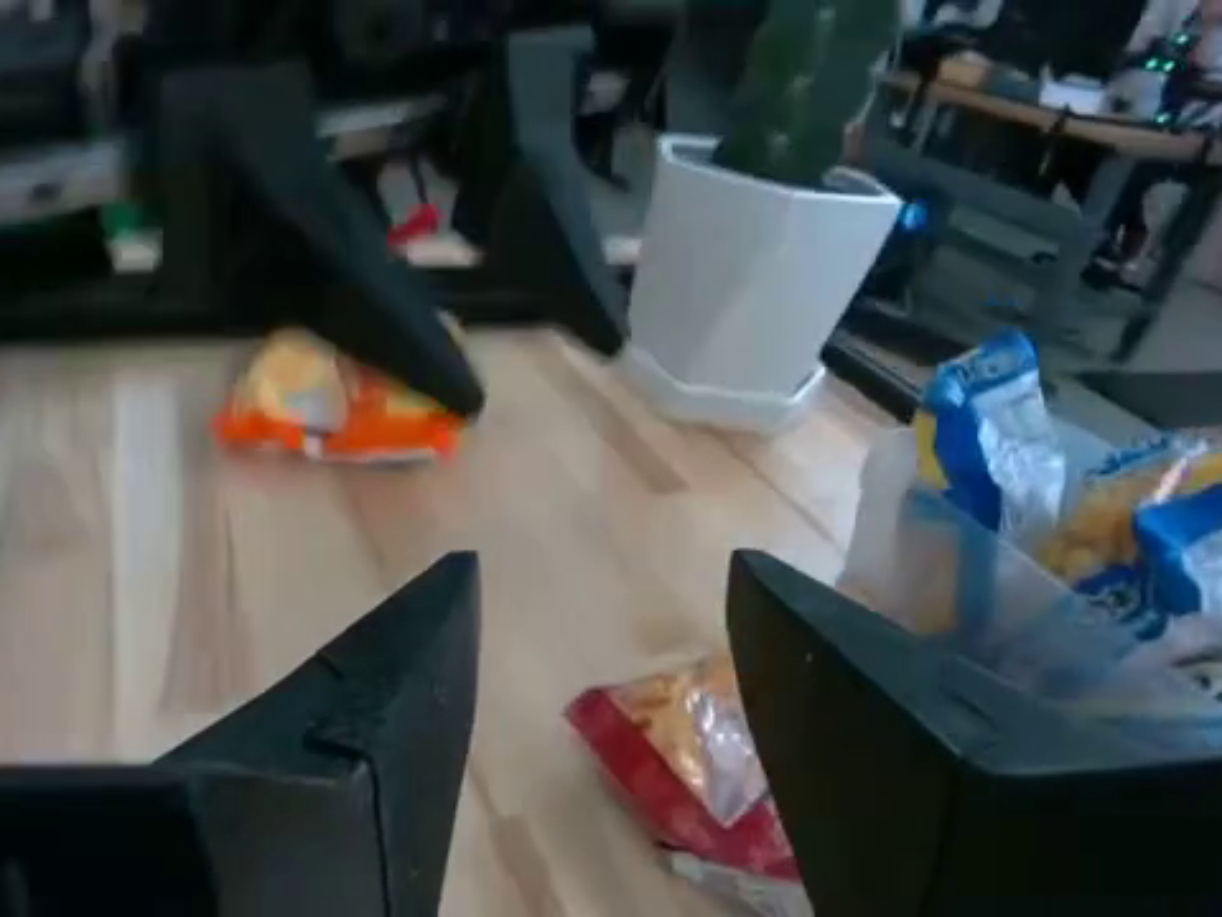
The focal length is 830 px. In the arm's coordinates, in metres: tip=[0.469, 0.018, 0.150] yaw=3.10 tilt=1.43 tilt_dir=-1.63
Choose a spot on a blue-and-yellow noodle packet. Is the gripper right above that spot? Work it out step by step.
Blue-and-yellow noodle packet: at (983, 424)
Spot straight below the gripper: below the image
Error right in the image: about 0.157 m
Error up in the image: about 0.193 m
Image right, in the arm's axes = (cos(yaw), sin(yaw)) = (cos(3.10), sin(3.10)) = (-0.999, 0.042)
Image up, in the arm's axes = (-sin(yaw), cos(yaw)) = (-0.042, -0.999)
Move = error right * image right + error up * image up = 0.157 * (-0.999, 0.042) + 0.193 * (-0.042, -0.999) = (-0.165, -0.186) m
Goal = tip + move = (0.469, 0.018) + (-0.165, -0.186) = (0.304, -0.168) m
Length of the move = sqrt((-0.165)^2 + (-0.186)^2) = 0.249 m
Lined up (within 0.02 m)? 0.249 >= 0.02, so no
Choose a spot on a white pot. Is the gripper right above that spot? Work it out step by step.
White pot: at (762, 245)
Spot straight below the gripper: below the image
Error right in the image: about 0.096 m
Error up in the image: about 0.333 m
Image right, in the arm's axes = (cos(yaw), sin(yaw)) = (cos(3.10), sin(3.10)) = (-0.999, 0.042)
Image up, in the arm's axes = (-sin(yaw), cos(yaw)) = (-0.042, -0.999)
Move = error right * image right + error up * image up = 0.096 * (-0.999, 0.042) + 0.333 * (-0.042, -0.999) = (-0.110, -0.329) m
Goal = tip + move = (0.469, 0.018) + (-0.110, -0.329) = (0.359, -0.311) m
Length of the move = sqrt((-0.110)^2 + (-0.329)^2) = 0.347 m
Lined up (within 0.02 m)? 0.347 >= 0.02, so no
